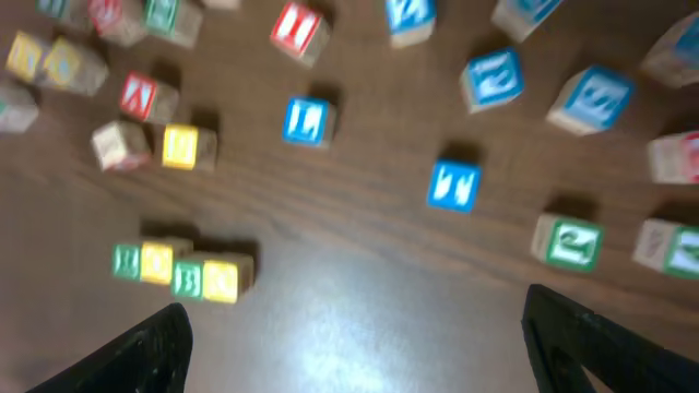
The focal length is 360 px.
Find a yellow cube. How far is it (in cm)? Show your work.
Position in the image: (220, 271)
Opposite edges: (221, 262), (221, 301)
Apparent size = 301 - 262 = 39 px
True size ≈ 3.3 cm
Depth = focal length · true size / apparent size = 360 · 3.3 / 39 = 30.5 cm
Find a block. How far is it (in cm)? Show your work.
Position in the image: (591, 104)
Opposite edges: (575, 133), (607, 70)
Apparent size = √((607 - 575)² + (133 - 70)²) = 71 px
True size ≈ 4.4 cm
Depth = focal length · true size / apparent size = 360 · 4.4 / 71 = 22.3 cm
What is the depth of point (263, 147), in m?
0.303
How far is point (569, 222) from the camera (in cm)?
23.1
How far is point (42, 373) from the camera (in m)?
0.376
